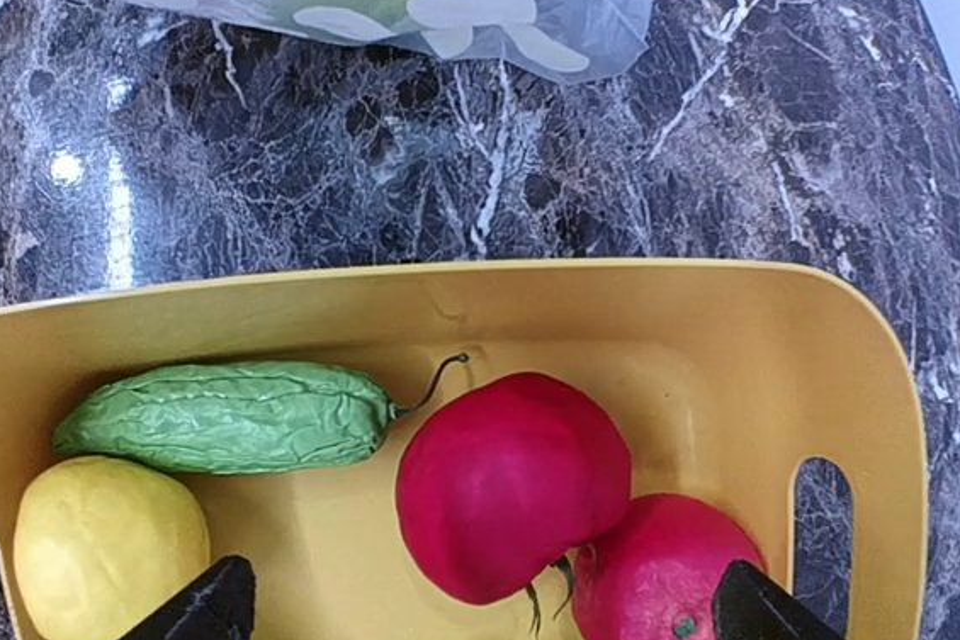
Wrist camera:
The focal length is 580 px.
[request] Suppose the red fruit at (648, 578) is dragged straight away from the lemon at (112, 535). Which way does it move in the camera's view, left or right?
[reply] right
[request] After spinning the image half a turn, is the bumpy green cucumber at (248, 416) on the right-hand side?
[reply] yes
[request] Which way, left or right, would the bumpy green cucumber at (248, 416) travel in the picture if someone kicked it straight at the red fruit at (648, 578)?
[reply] right
